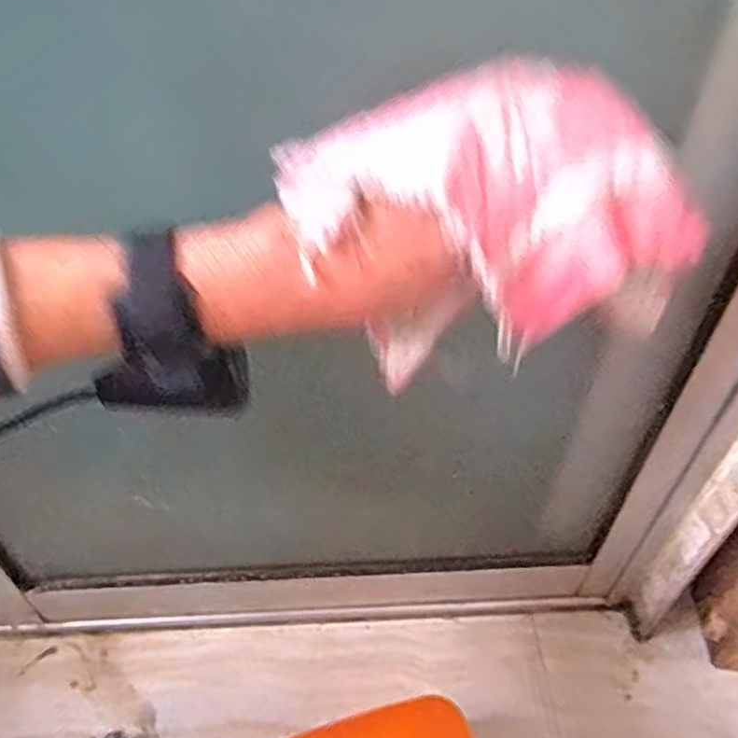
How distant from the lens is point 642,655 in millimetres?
712

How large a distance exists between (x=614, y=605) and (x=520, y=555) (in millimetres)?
145

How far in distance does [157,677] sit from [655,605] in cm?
48.9

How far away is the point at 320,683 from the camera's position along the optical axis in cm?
68.7

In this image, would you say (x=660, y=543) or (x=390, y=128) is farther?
(x=660, y=543)

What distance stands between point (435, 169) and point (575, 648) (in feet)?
1.900

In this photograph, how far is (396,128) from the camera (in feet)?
1.019

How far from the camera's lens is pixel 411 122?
311mm

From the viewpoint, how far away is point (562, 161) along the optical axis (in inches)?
12.70

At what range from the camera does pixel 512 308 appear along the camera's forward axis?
0.371 metres

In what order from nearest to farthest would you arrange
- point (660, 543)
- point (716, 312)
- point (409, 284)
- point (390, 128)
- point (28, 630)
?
1. point (390, 128)
2. point (409, 284)
3. point (716, 312)
4. point (660, 543)
5. point (28, 630)

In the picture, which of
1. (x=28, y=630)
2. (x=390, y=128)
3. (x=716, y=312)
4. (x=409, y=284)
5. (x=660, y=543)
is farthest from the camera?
(x=28, y=630)

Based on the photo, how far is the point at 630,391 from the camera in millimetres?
511

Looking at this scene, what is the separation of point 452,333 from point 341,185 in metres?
0.141

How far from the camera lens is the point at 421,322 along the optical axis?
15.65 inches

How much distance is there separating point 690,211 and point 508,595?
1.608 feet

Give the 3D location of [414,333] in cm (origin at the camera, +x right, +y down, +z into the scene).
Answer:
(2.6, -2.0, 40.2)

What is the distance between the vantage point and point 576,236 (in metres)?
0.347

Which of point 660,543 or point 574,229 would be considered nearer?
point 574,229

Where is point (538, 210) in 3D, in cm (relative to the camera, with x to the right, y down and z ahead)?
(8.1, -7.6, 33.7)

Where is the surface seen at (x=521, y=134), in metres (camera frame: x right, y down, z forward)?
(0.068, -0.105, 0.317)

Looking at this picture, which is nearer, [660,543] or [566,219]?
[566,219]
